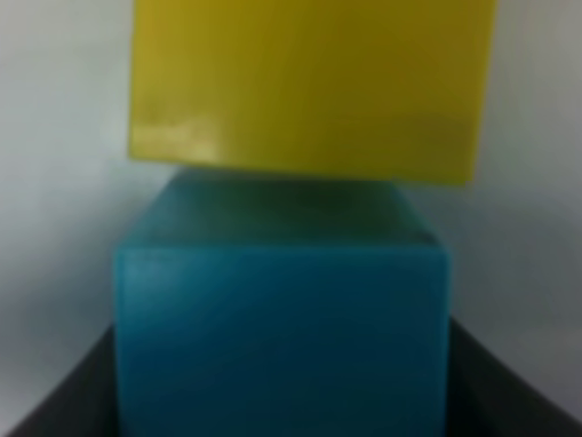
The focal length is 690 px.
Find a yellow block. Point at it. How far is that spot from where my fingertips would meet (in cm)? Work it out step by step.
Where the fingertips would meet: pixel (270, 343), depth ≈ 12.0 cm
Yellow block: pixel (312, 22), depth ≈ 8.5 cm
Forward = object depth − fingertip depth = 8.5 − 12.0 = -3.5 cm
Right of the fingertips ≈ 0.4 cm
Down from the fingertips ≈ -4.8 cm
Total distance = √(forward² + right² + down²) = √((-3.5)² + 0.4² + (-4.8)²) = 6.0 cm
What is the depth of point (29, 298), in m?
0.13
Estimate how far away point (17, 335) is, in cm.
11.2
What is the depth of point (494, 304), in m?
0.12
